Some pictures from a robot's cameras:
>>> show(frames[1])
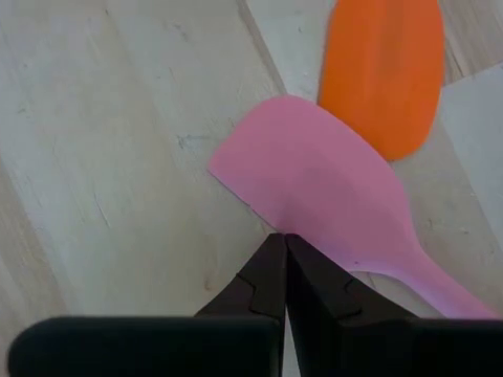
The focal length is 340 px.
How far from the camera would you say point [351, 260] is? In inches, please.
4.1 in

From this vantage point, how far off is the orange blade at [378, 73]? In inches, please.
4.1 in

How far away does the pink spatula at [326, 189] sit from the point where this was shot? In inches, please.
4.1 in

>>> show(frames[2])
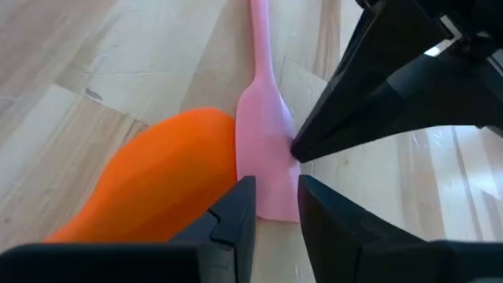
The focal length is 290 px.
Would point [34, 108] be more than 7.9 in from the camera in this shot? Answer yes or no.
no

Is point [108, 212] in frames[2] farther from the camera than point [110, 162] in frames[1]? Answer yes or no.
no

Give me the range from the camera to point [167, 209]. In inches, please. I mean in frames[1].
4.2 in

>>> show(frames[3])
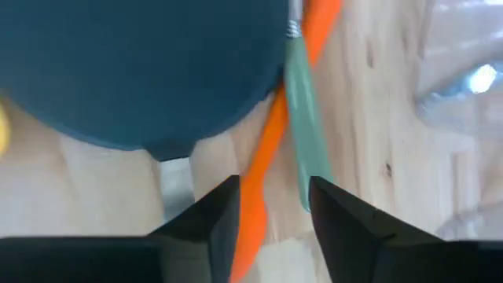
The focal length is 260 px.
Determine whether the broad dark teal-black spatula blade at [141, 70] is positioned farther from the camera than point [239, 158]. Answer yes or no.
no

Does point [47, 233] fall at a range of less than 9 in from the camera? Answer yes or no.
yes

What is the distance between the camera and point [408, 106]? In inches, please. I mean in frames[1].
4.2 in

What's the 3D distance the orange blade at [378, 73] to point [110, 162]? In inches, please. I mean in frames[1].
3.5 in

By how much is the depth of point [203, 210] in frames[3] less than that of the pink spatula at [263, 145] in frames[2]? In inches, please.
2.2 in

